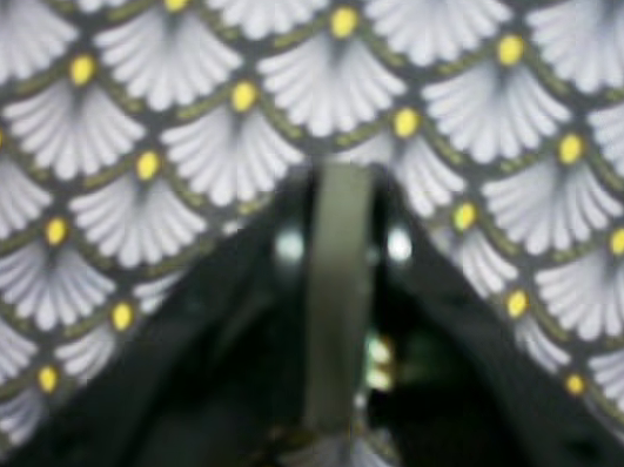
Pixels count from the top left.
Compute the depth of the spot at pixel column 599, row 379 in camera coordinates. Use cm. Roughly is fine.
About 16 centimeters.

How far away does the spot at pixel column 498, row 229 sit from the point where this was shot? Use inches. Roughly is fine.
Roughly 6 inches.

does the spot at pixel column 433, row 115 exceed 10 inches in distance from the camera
No

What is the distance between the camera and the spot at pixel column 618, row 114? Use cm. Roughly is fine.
I'd estimate 15 centimeters.

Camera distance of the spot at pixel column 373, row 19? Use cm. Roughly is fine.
The depth is 15 centimeters.

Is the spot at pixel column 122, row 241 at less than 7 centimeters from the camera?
No

